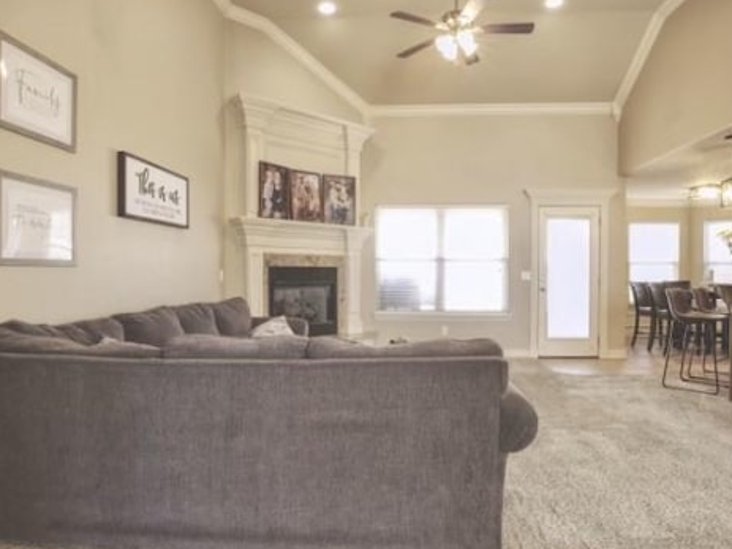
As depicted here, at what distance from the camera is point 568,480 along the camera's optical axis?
2758mm

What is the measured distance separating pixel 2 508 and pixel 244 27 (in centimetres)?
484

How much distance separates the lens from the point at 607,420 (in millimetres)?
3865

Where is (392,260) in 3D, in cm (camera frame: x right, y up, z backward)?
(36, 19, -687)

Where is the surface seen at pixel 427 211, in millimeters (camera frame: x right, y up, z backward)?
(816, 832, -6849)

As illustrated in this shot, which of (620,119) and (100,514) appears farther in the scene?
(620,119)

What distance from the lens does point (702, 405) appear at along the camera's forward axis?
4.26 meters

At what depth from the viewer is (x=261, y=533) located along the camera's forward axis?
1.97 meters

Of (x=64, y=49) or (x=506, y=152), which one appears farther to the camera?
(x=506, y=152)

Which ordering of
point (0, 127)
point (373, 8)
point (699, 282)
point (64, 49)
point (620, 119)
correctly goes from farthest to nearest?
point (699, 282), point (620, 119), point (373, 8), point (64, 49), point (0, 127)

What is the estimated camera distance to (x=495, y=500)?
1915 millimetres

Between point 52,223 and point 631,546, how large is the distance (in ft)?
10.3

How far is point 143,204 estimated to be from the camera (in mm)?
3706

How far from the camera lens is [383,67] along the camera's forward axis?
6141 mm

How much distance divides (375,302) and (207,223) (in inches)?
103

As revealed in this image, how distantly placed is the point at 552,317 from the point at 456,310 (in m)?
1.27

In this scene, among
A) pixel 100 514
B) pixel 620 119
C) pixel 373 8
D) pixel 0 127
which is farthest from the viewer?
pixel 620 119

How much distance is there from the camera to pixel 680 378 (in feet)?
17.3

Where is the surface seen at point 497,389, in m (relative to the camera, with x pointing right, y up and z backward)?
(0.48, -0.42, -1.90)

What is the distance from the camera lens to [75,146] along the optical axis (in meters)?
2.97

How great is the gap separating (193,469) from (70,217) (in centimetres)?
175

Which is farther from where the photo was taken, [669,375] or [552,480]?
[669,375]

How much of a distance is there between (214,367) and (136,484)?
545mm
